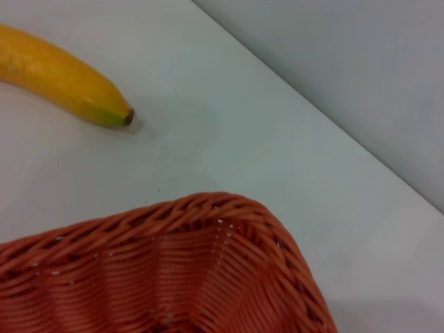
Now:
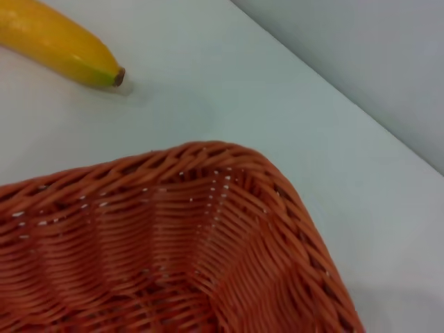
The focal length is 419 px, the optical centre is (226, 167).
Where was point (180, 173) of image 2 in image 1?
[186, 224]
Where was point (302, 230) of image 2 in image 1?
[300, 281]
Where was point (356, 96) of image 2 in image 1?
[356, 133]
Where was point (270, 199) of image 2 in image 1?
[270, 250]
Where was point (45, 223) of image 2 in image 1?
[58, 272]
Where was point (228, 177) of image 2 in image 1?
[231, 226]
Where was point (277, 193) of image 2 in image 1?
[277, 244]
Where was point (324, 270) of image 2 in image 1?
[321, 322]
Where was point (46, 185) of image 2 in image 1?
[61, 236]
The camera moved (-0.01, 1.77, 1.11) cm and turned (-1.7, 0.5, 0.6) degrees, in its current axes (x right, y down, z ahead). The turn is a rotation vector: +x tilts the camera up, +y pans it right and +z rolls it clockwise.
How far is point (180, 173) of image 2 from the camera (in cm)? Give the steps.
Match in image 1: (186, 224)
Lens distortion: small
With the camera's turn undone = (186, 224) rotated by (1.7, -0.5, -0.6) degrees = (183, 212)
Disparity in y = 212 - 173 = 39 px
Pixels from centre = 212 - 167 = 45 px
Depth = (focal length * move down - pixels from centre * move ahead) / disparity = (419 * 1.77 - 45 * 1.11) / 39 = (741.63 - 49.95) / 39 = 691.68 / 39 = 17.7 cm
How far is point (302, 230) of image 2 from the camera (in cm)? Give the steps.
Match in image 1: (300, 281)
Lens distortion: small
With the camera's turn undone = (300, 281) rotated by (1.7, -0.5, -0.6) degrees = (297, 267)
Disparity in y = 267 - 230 = 37 px
Pixels from centre = 267 - 167 = 100 px
Depth = (focal length * move down - pixels from centre * move ahead) / disparity = (419 * 1.77 - 100 * 1.11) / 37 = (741.63 - 111) / 37 = 630.63 / 37 = 17.0 cm
